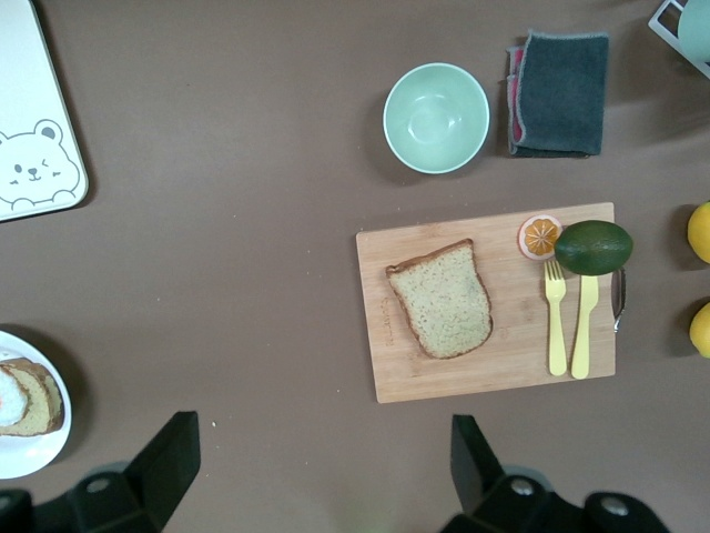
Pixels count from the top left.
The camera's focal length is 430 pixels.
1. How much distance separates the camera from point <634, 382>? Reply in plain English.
I'd say 23.4 inches.
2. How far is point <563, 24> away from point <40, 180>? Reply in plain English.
~26.8 inches
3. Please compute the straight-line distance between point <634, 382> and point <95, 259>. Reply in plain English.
That's roughly 29.8 inches.
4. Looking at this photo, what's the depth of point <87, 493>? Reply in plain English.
Maybe 4.0 inches.
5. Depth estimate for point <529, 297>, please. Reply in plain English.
It's about 22.1 inches away.
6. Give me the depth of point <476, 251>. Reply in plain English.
The depth is 21.7 inches.
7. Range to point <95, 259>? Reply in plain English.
Somewhere near 22.5 inches.
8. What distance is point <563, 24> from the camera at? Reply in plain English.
Maybe 20.1 inches.
